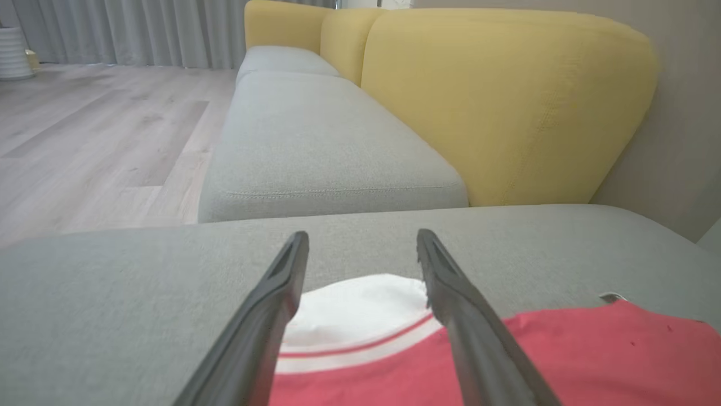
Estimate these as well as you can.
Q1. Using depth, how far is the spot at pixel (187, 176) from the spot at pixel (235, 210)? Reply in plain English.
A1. Straight-line distance, the spot at pixel (187, 176) to the spot at pixel (235, 210): 85.5 cm.

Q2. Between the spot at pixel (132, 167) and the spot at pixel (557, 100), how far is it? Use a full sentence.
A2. The 3D distance between the spot at pixel (557, 100) and the spot at pixel (132, 167) comes to 147.7 cm.

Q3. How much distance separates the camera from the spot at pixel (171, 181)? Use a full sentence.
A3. The z-distance from the camera to the spot at pixel (171, 181) is 108.9 cm.

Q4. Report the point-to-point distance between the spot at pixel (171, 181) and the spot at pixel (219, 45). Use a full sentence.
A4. The vector from the spot at pixel (171, 181) to the spot at pixel (219, 45) has a length of 266.5 cm.

